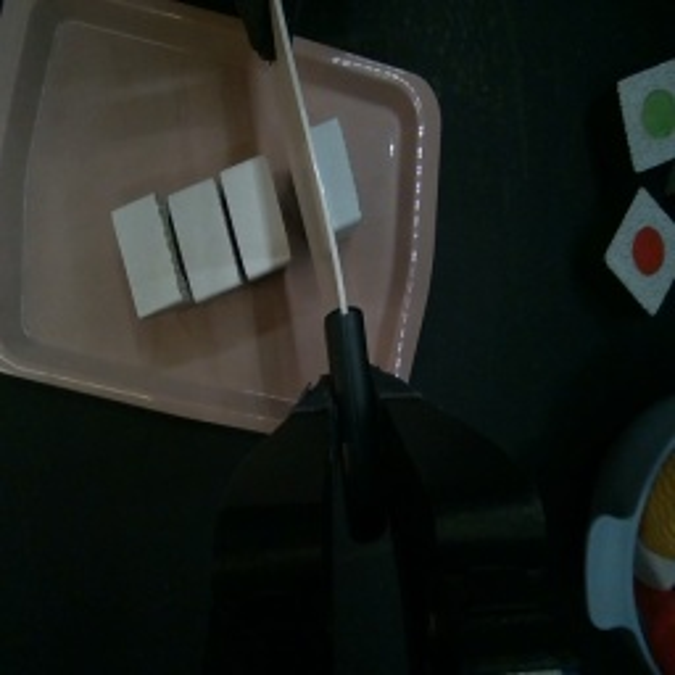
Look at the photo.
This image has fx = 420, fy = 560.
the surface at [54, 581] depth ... 20 cm.
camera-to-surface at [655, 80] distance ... 20 cm.
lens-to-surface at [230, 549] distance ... 7 cm.
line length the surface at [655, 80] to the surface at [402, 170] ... 13 cm.
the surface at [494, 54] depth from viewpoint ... 22 cm.
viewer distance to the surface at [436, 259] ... 22 cm.
